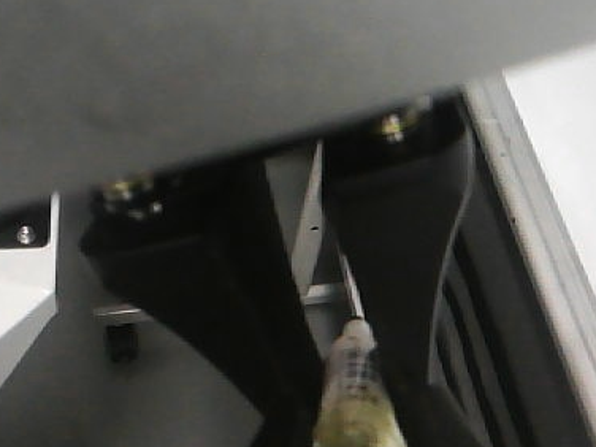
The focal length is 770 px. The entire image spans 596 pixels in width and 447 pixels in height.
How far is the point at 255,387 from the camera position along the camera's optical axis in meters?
0.140

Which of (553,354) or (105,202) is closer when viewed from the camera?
(105,202)

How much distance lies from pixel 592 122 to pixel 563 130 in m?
0.013

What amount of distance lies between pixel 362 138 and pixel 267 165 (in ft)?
0.059

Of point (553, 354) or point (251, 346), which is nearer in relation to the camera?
point (251, 346)

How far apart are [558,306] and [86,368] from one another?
3.104 ft

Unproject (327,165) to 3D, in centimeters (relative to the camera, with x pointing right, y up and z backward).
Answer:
(0.4, 0.9, -11.5)

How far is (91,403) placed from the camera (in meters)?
1.120

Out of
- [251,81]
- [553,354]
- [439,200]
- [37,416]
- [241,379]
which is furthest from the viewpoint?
[37,416]

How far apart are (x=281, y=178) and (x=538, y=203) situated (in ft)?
0.768

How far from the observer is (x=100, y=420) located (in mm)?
1107

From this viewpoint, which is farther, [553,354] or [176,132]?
[553,354]

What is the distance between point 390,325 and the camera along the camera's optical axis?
14.1cm

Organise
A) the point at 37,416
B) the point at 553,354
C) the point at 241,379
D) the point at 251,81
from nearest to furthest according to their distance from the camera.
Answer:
the point at 251,81
the point at 241,379
the point at 553,354
the point at 37,416

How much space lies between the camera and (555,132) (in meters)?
0.353

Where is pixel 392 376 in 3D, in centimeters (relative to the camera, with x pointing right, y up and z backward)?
(1.5, -2.4, -12.0)

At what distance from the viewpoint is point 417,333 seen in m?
0.143

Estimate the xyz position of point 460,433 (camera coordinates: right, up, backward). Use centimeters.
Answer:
(2.1, -2.7, -9.7)

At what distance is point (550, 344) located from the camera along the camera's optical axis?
31.8 cm

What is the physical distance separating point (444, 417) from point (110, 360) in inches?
43.66

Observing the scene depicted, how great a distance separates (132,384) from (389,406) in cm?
107.9

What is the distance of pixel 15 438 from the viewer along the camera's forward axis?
107.9 centimetres

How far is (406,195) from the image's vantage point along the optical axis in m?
0.114
